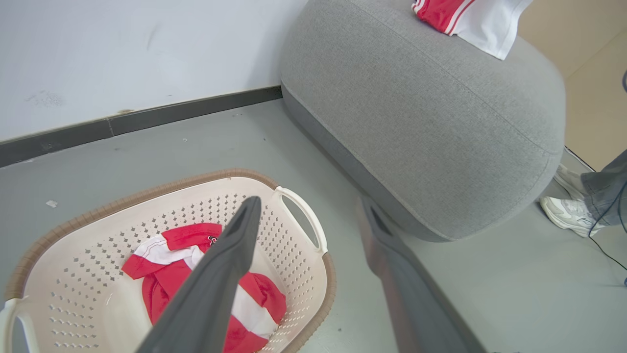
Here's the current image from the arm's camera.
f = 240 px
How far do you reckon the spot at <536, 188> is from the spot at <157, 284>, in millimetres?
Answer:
573 millimetres
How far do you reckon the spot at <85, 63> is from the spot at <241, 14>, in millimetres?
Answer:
280 millimetres
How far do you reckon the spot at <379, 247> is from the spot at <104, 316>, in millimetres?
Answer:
408 millimetres
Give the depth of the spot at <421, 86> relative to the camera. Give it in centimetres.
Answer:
38.3 centimetres
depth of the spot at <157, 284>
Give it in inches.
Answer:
13.0 inches
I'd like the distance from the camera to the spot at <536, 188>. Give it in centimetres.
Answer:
35.5 centimetres
